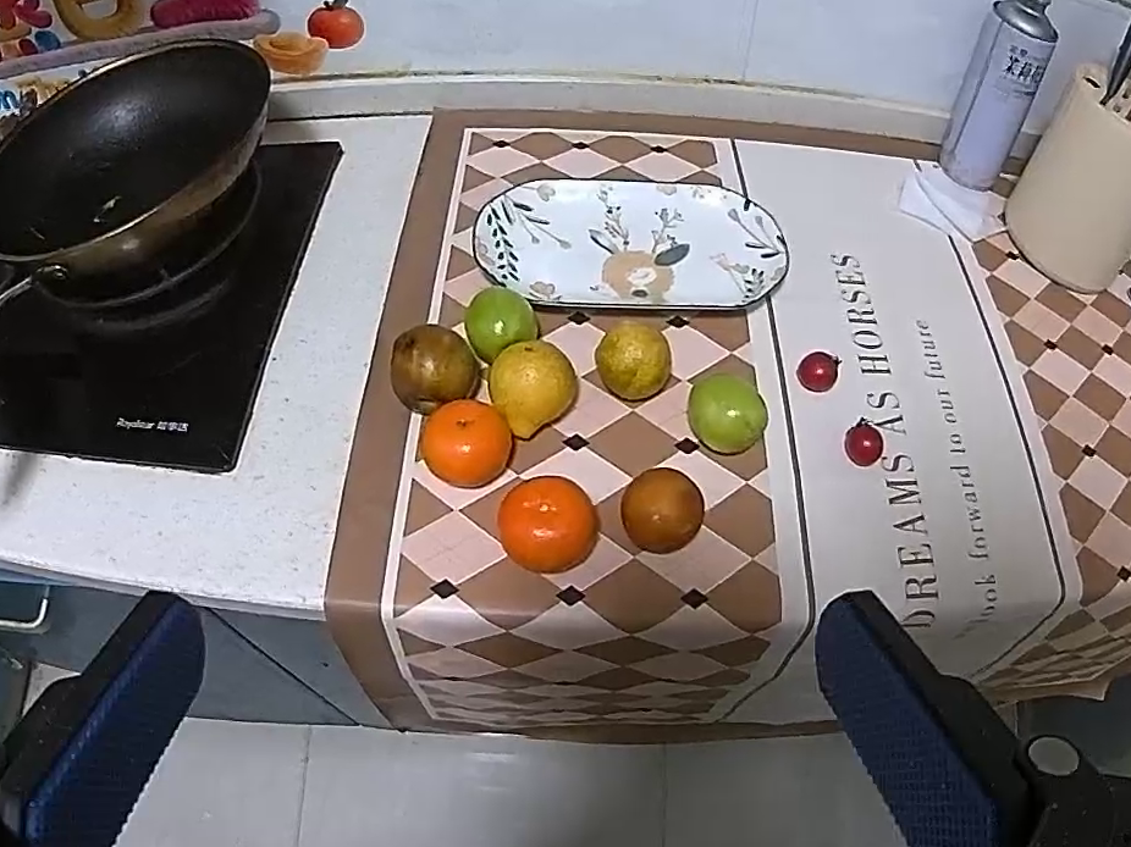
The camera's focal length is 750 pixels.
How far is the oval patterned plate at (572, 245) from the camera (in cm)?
66.7
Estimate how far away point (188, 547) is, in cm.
50.5
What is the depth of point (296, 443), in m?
0.555
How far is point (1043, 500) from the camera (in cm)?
49.0
